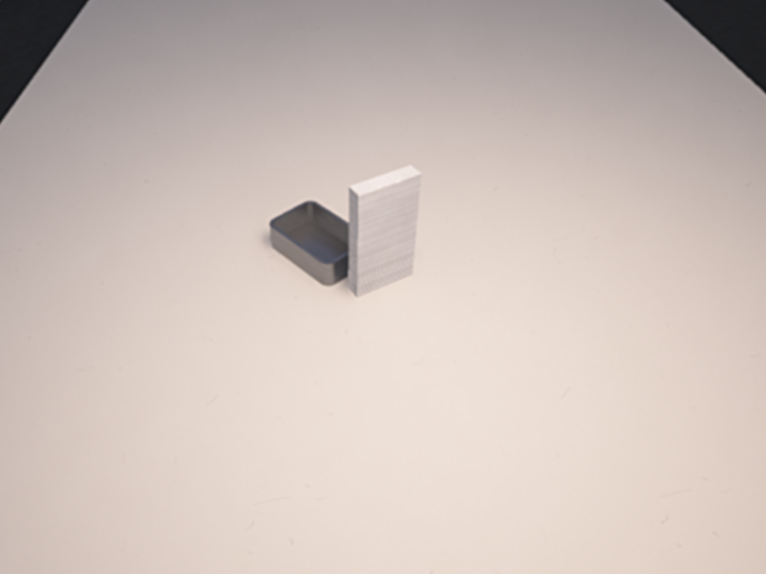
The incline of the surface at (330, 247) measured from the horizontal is 0 degrees.
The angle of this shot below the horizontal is 43 degrees.
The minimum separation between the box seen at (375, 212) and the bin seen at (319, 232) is 14 millimeters.
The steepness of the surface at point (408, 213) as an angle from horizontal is 90 degrees.
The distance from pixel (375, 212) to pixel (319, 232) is 149 millimeters.
